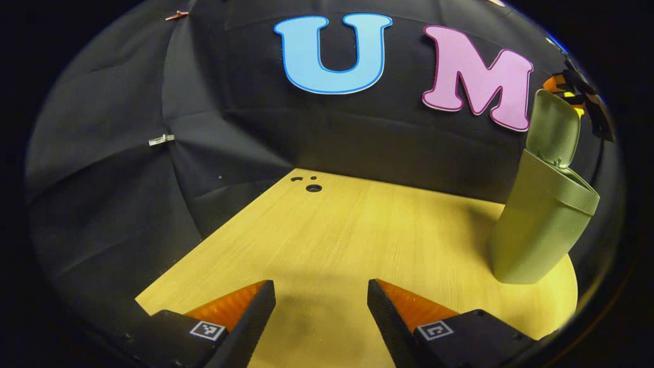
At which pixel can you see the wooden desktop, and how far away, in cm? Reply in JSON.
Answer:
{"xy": [366, 239], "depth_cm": 43.7}

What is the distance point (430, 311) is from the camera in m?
0.085

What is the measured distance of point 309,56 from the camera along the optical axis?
47.3 centimetres

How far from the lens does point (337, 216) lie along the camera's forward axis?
522 mm

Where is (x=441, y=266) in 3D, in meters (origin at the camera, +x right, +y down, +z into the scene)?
(0.250, 0.195, 0.348)

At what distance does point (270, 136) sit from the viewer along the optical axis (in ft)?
2.278

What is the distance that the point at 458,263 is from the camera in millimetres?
348

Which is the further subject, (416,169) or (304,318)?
(416,169)

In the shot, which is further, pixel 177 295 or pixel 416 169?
pixel 416 169

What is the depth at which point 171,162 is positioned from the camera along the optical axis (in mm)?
572

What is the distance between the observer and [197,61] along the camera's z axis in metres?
0.494

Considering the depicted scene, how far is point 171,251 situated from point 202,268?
480mm

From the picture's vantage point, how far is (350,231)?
1.527 ft

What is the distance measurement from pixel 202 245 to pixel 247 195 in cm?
46.2

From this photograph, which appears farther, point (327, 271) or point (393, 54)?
point (393, 54)

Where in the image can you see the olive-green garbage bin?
[542,220]

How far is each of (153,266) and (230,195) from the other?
1.632 feet

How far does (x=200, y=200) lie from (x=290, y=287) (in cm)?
61.0

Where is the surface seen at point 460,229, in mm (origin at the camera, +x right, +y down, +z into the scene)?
(378, 136, 460)
